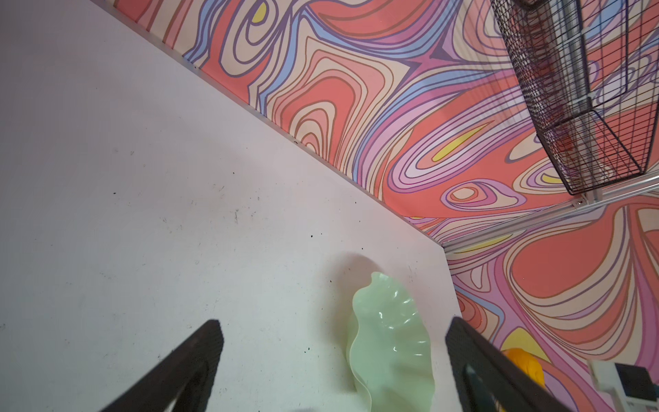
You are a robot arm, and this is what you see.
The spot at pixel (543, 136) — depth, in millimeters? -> 442
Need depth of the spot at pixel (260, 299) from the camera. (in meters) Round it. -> 0.32
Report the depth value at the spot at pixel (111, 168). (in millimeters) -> 257
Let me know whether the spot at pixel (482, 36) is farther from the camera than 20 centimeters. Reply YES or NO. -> YES
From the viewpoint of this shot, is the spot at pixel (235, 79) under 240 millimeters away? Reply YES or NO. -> NO
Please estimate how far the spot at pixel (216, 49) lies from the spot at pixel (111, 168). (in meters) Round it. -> 0.26
